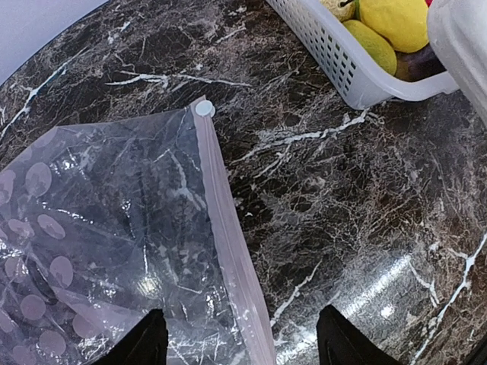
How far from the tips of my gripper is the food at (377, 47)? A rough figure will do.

roughly 23 centimeters

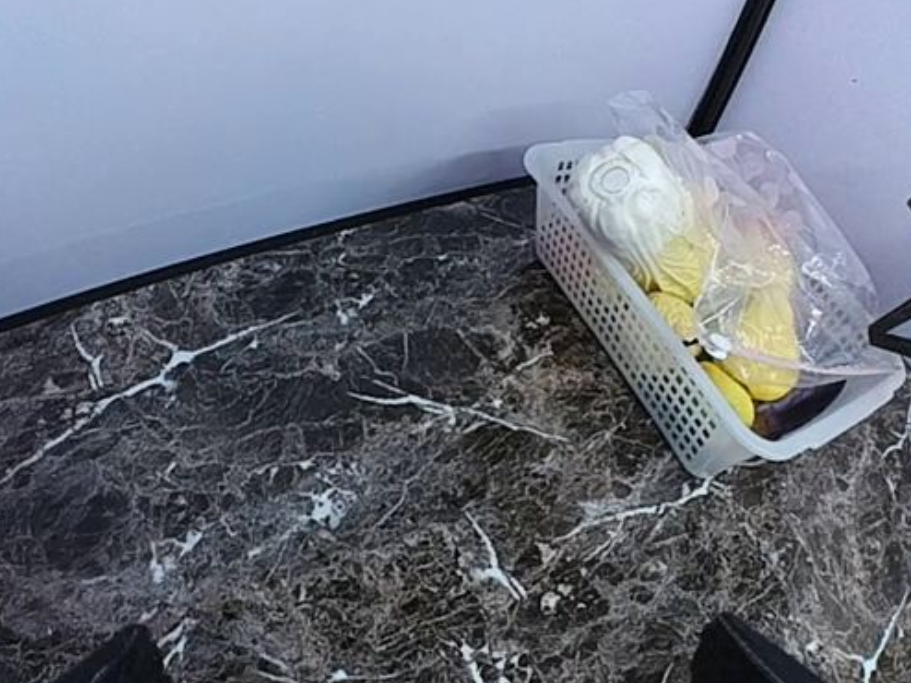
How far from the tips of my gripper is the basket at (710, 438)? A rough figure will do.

roughly 38 centimeters

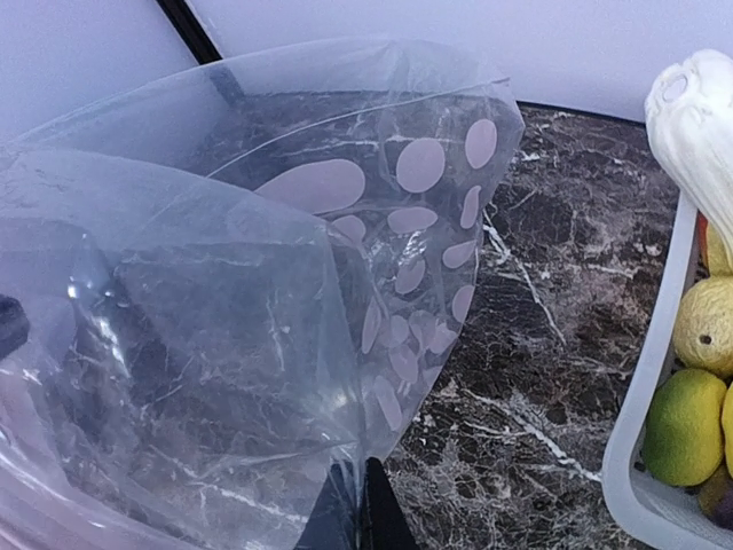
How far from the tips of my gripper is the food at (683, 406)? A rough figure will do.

roughly 20 centimeters

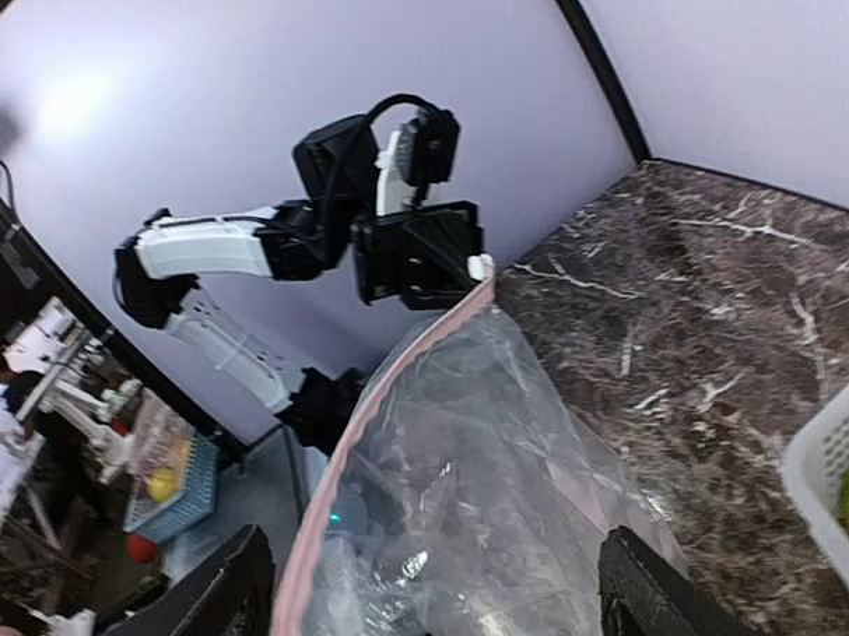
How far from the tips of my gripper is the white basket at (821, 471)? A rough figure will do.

roughly 33 centimeters

